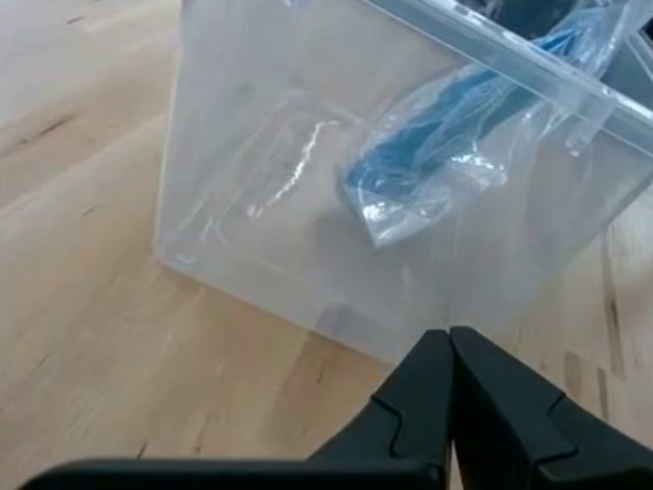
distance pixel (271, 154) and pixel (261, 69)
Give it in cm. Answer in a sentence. The Euclidean distance from pixel (271, 154) to pixel (261, 69) measures 3.0 centimeters.
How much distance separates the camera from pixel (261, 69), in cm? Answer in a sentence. Pixel (261, 69) lies at roughly 18.0 centimeters from the camera.
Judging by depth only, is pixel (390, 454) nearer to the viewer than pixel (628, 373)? Yep.
